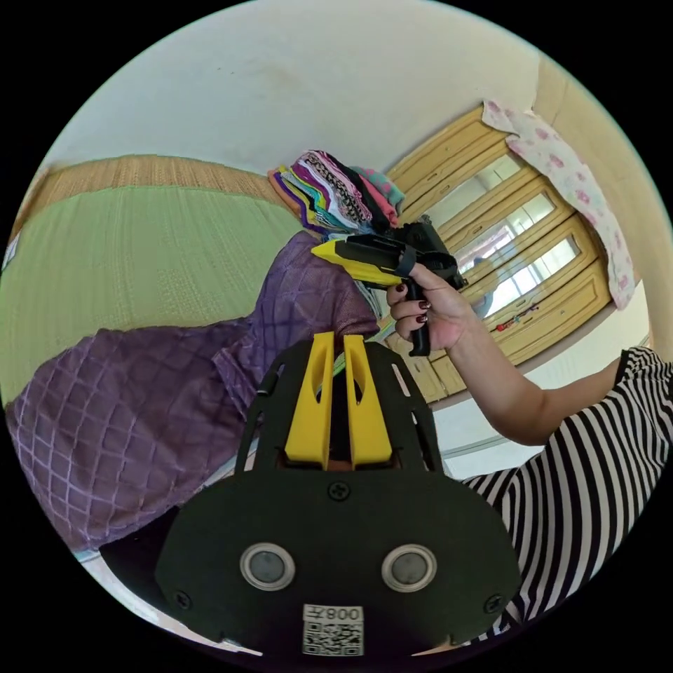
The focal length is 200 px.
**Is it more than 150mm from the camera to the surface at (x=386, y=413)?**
no

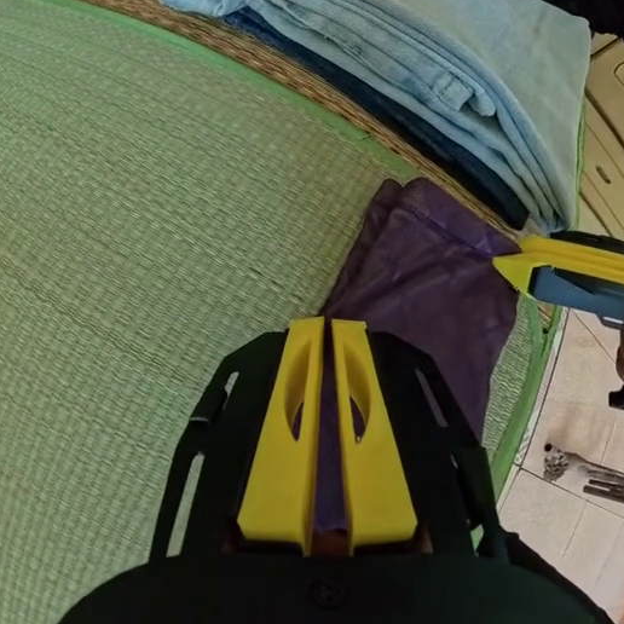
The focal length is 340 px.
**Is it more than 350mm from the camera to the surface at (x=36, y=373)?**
no

